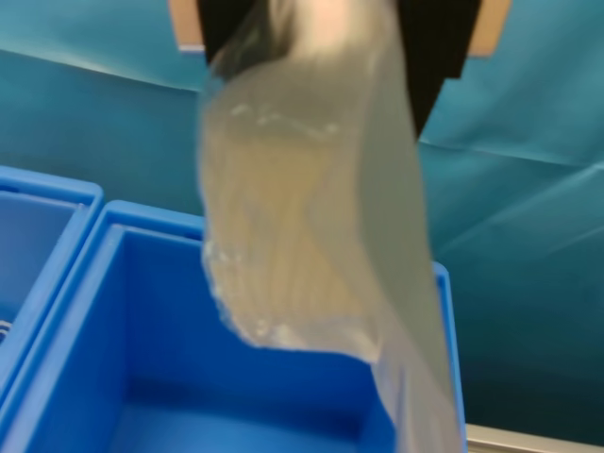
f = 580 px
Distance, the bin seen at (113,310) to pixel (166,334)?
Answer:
From the bin seen at (113,310) to pixel (166,334) it is 46 millimeters.
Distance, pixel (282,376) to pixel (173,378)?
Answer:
From pixel (282,376) to pixel (173,378) it is 62 millimeters.
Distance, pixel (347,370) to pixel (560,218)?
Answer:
From pixel (347,370) to pixel (560,218) it is 224 millimeters.
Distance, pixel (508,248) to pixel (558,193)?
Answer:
From pixel (508,248) to pixel (558,193) it is 58 millimeters.
